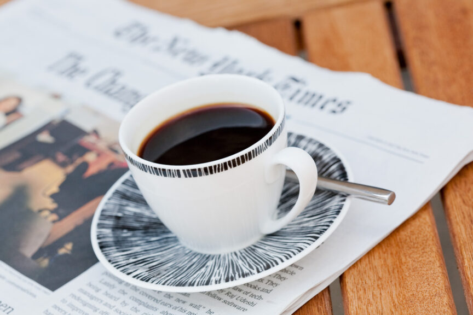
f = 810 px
From the lens, the black coffee is about 17.8 inches away.
The spoon sits 17.1 inches from the camera.
The point at 410,168 has a depth from the camera of 18.8 inches.
The 3D distance between the cup handle seen at 305,184 and the spoon seen at 351,189 comes to 1.5 inches.
The black coffee seen at 206,134 and the point at 258,123 are 1.2 inches apart.
From the viewpoint of this photo, the point at 296,92 is 22.4 inches away.
In this image, the depth of the cup rim is roughly 15.7 inches.
